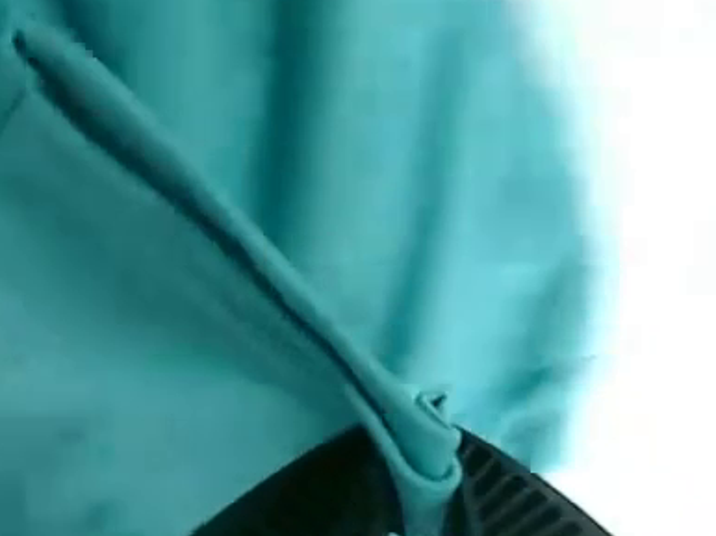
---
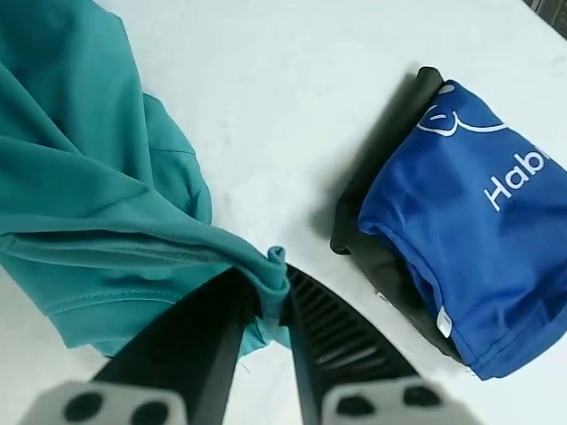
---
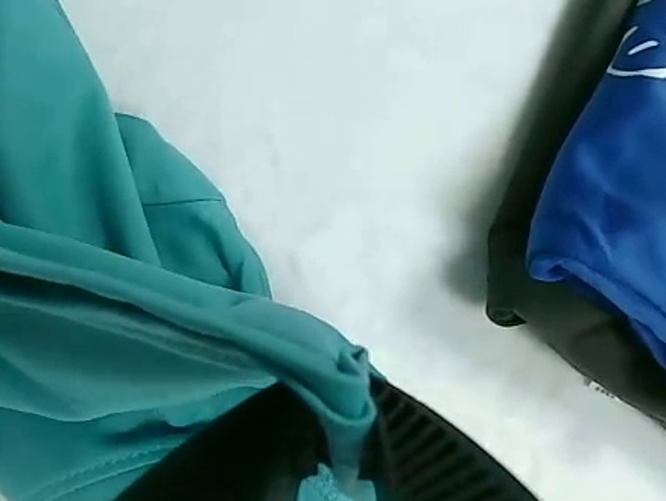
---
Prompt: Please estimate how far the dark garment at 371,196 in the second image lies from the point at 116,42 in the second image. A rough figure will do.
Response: 16 centimetres.

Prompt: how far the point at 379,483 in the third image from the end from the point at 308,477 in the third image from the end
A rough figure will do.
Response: 1 centimetre.

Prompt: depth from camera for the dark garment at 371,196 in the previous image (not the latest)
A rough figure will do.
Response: 24 centimetres.

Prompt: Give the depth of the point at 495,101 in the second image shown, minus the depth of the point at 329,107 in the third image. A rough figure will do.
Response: 6 centimetres.

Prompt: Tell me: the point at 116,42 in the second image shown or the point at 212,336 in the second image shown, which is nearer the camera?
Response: The point at 212,336 in the second image shown.

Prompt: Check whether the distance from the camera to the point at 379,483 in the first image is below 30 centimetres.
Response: Yes.

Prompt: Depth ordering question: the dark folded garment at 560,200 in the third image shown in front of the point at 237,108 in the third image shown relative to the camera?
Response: Yes.

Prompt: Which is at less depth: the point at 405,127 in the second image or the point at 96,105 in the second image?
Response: The point at 96,105 in the second image.

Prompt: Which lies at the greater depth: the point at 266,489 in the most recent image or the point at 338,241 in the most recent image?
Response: The point at 338,241 in the most recent image.

